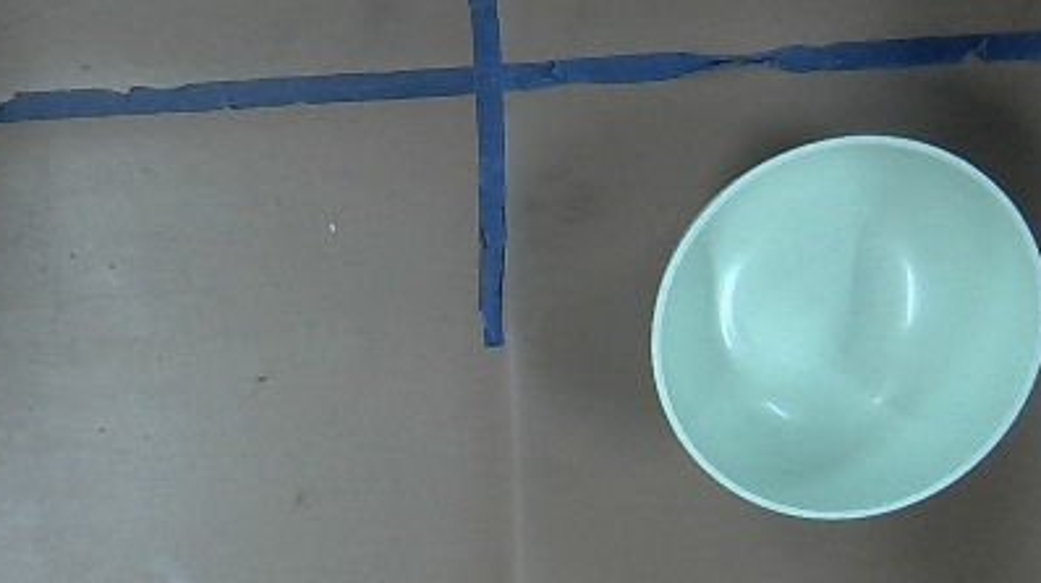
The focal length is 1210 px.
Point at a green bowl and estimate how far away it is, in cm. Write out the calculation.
Pixel: (851, 325)
Opposite edges: (848, 137), (848, 518)
Size in the image = 518 - 137 = 381 px
Real size ≈ 13.8 cm
Depth = focal length × real size / size in the image = 1210 × 13.8 / 381 = 43.8 cm
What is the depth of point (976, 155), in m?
0.453
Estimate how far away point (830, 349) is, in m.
0.469
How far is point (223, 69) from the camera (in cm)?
44.3
